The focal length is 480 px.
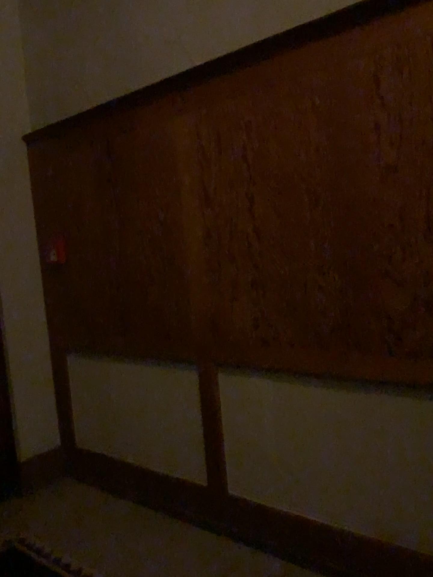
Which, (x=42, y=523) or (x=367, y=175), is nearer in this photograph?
(x=367, y=175)

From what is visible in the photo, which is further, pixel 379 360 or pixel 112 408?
pixel 112 408

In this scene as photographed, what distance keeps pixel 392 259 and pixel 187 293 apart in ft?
3.41

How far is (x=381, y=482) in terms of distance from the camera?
1919 mm

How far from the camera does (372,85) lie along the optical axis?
1.74 m

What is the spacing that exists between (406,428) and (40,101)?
9.08 feet

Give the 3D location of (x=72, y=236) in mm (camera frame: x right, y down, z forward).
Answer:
(-882, -280, 2980)

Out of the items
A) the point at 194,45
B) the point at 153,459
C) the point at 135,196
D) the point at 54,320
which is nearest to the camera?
the point at 194,45

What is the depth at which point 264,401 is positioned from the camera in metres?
2.24

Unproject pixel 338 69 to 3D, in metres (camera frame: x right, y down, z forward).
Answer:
(0.46, -0.79, 1.80)

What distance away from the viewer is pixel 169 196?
2.42 m

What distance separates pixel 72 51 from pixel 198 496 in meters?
2.58

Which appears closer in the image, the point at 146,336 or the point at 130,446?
the point at 146,336

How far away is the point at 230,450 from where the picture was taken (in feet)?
7.89

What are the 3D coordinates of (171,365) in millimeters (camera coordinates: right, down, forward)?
(-236, 443, 2586)

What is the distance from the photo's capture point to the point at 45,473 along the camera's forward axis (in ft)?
10.3

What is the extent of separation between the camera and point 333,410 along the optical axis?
2014 millimetres

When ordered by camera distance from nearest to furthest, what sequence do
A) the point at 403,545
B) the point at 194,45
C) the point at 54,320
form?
the point at 403,545 < the point at 194,45 < the point at 54,320

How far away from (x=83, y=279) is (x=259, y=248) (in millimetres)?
1312

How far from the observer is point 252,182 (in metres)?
2.10

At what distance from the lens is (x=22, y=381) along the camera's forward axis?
311 cm

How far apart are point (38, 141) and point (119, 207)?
849 millimetres

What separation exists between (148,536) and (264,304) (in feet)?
4.35
